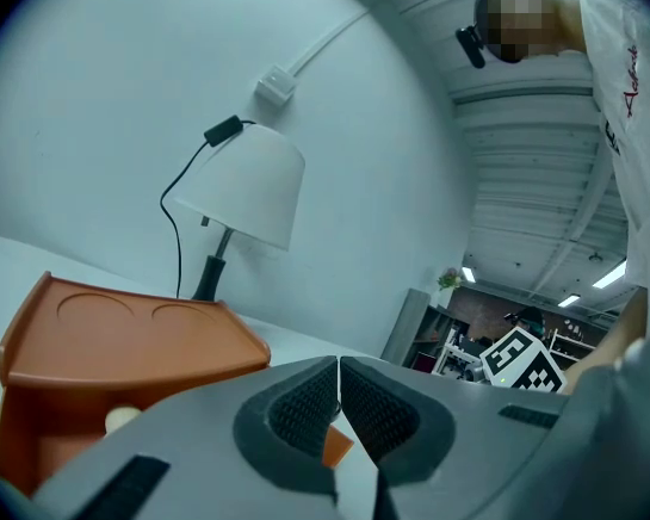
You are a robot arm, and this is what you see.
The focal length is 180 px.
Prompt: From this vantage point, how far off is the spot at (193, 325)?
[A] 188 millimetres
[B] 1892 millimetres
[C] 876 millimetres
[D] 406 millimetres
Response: A

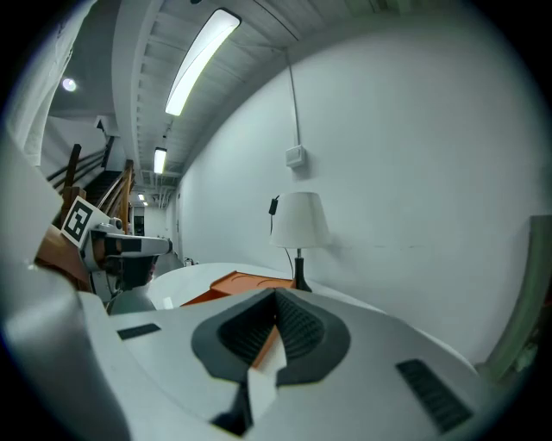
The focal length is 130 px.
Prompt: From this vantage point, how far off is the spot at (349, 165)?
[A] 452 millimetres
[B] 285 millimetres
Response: A

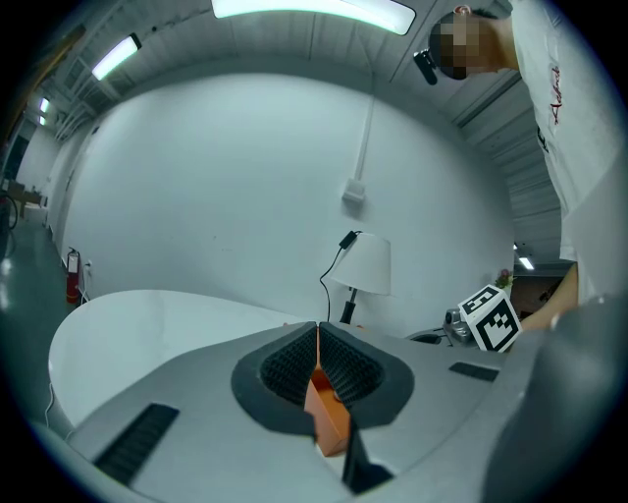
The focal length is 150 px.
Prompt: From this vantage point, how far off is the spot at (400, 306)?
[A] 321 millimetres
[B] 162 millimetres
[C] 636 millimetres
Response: C

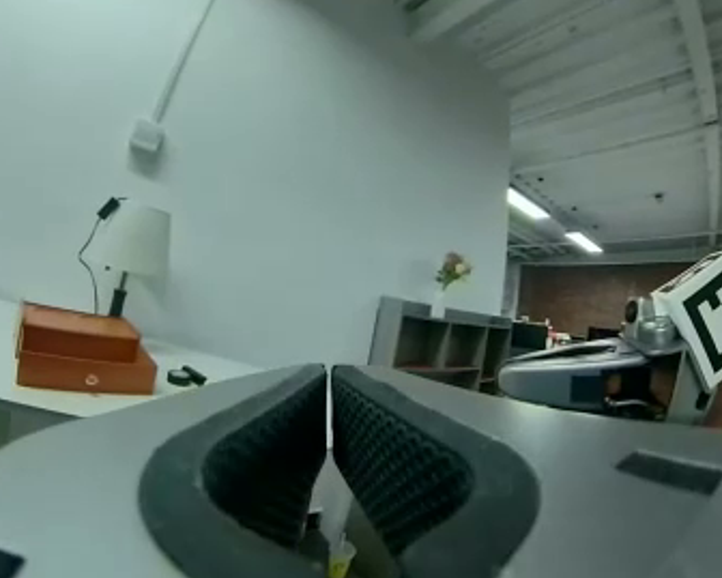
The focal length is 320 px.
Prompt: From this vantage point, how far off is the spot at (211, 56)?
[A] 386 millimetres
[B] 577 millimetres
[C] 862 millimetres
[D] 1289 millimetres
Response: C

